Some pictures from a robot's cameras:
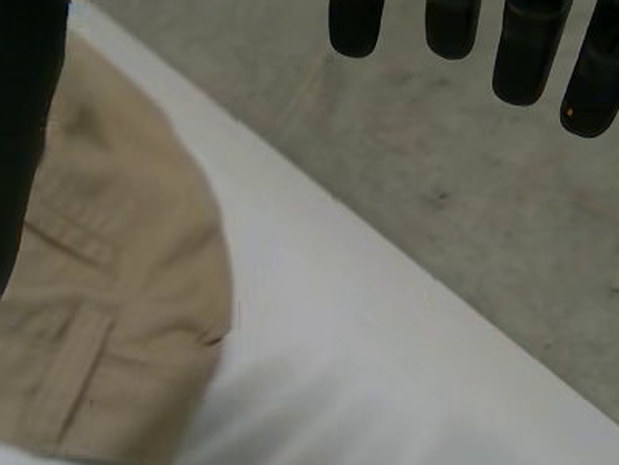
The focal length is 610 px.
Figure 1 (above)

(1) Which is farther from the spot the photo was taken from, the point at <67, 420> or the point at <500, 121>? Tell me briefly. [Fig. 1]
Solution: That's the point at <500, 121>.
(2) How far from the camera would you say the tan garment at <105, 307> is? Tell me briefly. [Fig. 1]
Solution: Maybe 294 millimetres.
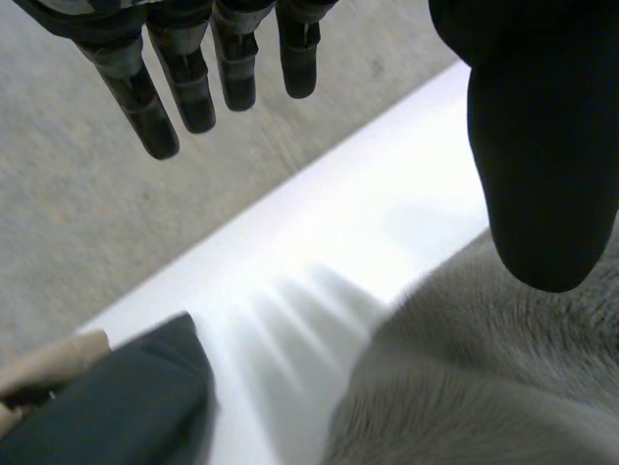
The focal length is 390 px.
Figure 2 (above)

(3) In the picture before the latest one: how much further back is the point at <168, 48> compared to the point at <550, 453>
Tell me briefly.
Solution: Around 347 millimetres, I think.
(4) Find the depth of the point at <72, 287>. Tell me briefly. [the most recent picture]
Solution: I'd say 529 millimetres.
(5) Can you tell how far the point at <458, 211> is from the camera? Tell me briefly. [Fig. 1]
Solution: It's 659 millimetres away.
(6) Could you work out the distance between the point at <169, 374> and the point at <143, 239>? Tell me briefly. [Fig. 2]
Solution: That's roughly 370 millimetres.
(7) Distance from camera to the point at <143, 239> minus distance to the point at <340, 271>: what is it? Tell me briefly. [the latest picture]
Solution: Just about 254 millimetres.
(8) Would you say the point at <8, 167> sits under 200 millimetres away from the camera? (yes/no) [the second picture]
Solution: No
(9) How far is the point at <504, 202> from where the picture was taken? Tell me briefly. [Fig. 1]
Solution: Approximately 637 millimetres.
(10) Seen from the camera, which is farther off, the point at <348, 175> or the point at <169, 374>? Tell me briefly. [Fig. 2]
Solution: The point at <348, 175>.
